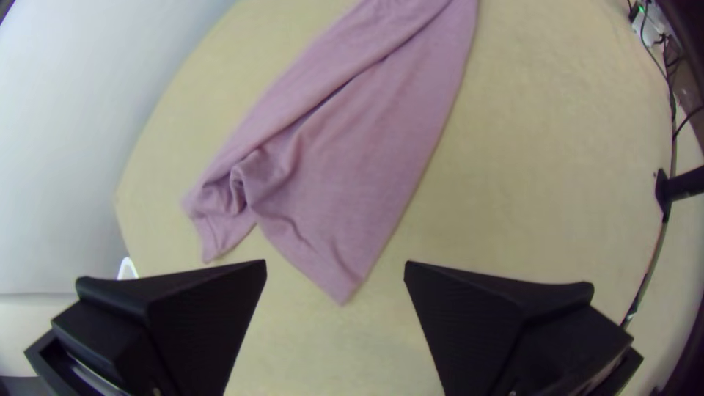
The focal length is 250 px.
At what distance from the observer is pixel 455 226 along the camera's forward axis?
0.194 meters

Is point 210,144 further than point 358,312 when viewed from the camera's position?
Yes

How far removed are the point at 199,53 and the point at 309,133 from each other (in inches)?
12.89

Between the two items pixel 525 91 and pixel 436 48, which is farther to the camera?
pixel 436 48

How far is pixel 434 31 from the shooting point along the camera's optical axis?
0.220m

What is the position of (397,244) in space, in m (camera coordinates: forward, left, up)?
(0.209, -0.053, -0.035)

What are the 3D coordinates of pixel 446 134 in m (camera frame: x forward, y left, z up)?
(0.206, -0.100, 0.061)

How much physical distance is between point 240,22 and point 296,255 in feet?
1.316

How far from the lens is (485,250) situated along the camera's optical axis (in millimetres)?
182

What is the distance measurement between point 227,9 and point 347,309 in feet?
1.939

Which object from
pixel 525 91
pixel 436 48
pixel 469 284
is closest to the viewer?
pixel 469 284

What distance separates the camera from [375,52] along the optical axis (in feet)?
0.785

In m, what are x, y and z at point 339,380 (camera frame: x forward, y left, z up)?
(0.205, -0.005, -0.176)

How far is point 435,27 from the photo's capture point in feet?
0.721

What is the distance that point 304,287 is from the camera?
23.1 cm

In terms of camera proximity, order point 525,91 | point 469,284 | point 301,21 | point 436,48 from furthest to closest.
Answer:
point 301,21, point 436,48, point 525,91, point 469,284

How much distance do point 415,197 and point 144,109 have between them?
55.1cm

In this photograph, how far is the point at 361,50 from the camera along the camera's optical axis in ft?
0.804

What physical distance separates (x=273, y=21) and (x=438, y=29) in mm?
243

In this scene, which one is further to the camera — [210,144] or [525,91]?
[210,144]

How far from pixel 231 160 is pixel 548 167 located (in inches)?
13.19

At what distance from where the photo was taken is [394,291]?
0.668ft

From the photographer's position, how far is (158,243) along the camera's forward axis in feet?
1.057
